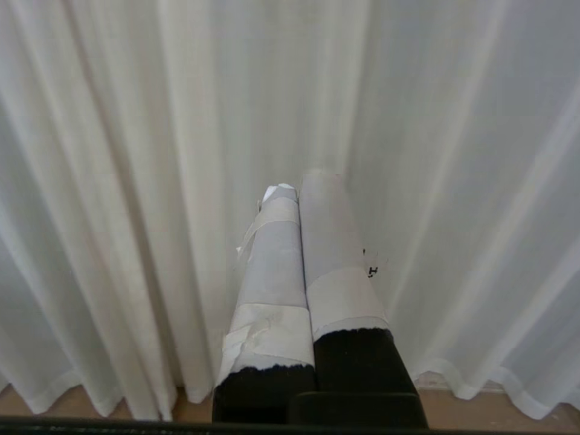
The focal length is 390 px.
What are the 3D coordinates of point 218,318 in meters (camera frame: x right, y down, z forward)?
(-0.167, 0.234, 0.895)

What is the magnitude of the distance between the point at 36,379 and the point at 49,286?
0.434 metres

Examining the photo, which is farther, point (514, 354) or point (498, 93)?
point (514, 354)

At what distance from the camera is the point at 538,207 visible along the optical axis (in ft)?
2.569

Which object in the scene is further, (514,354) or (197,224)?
(514,354)

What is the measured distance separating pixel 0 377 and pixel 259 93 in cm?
116.8

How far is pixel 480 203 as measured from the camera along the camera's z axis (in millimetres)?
731

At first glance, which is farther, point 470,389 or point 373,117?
point 470,389

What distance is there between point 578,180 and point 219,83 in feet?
2.180

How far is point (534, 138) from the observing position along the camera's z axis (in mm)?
637

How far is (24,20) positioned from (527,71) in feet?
2.194

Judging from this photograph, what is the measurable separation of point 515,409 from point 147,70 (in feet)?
4.366

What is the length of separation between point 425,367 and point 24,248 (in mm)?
1002

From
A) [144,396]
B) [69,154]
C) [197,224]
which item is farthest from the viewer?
[144,396]

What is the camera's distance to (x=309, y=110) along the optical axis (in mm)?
612

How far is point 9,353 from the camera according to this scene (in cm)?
91.7

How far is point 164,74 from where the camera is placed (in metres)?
0.543

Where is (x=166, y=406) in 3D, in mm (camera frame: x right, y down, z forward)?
(-312, 478, 960)

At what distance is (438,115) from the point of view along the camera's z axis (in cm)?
60.4

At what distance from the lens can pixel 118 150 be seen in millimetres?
590

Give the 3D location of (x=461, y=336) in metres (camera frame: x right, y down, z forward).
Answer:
(0.456, 0.316, 1.062)

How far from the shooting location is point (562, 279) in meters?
0.858

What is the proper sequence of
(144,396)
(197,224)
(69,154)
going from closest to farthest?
1. (69,154)
2. (197,224)
3. (144,396)
